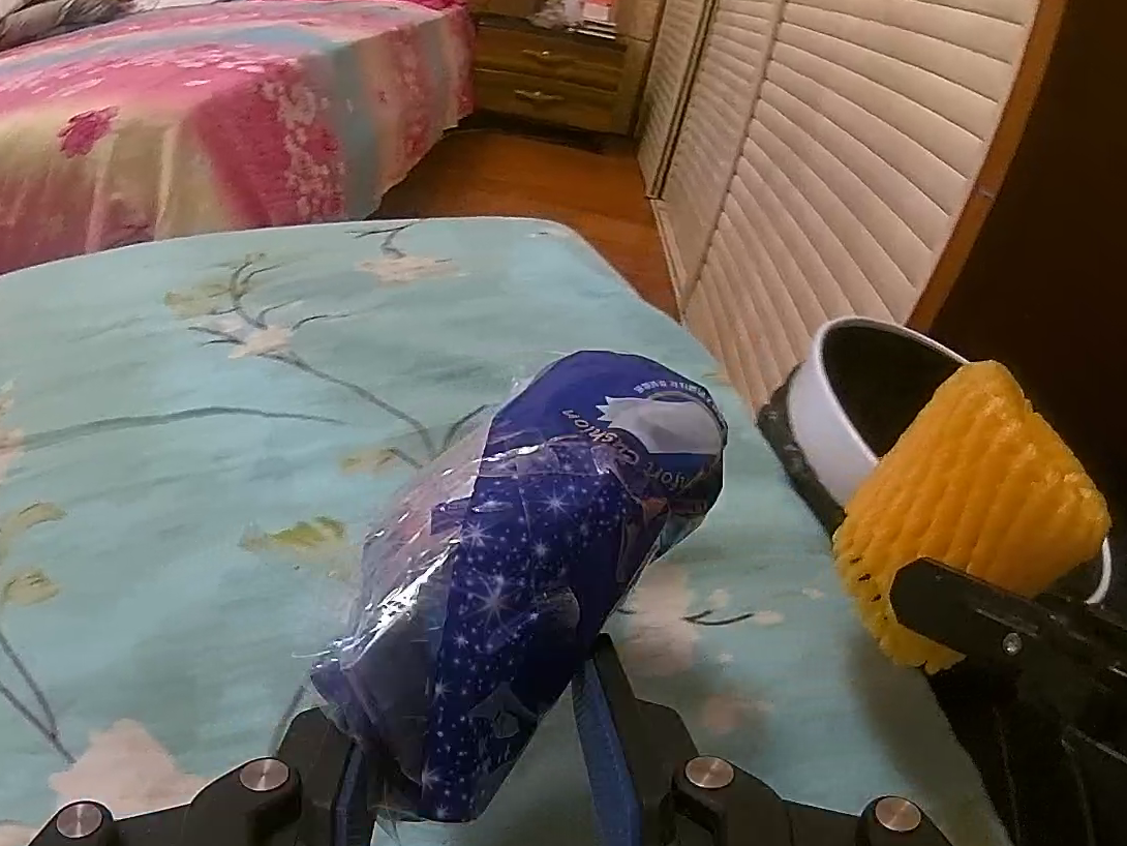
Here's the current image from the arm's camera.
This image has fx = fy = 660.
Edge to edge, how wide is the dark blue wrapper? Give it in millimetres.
39 millimeters

